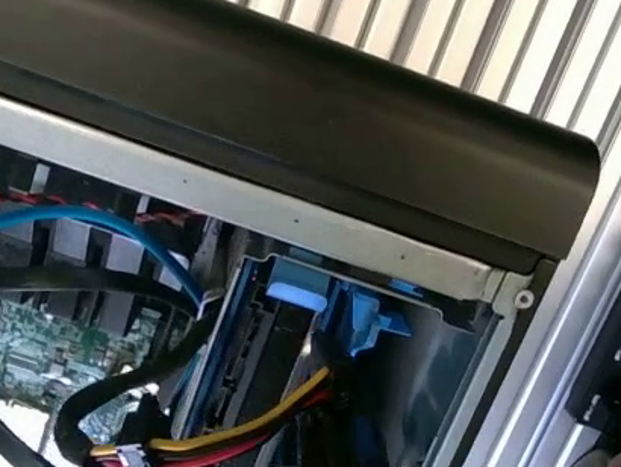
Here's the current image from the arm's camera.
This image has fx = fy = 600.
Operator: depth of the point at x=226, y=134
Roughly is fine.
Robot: Roughly 14 cm.
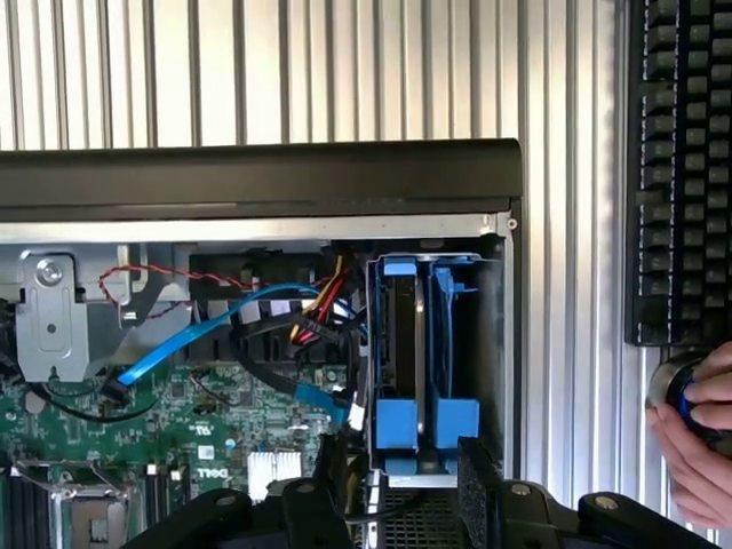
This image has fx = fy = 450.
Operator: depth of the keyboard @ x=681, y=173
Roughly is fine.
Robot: Roughly 35 cm.
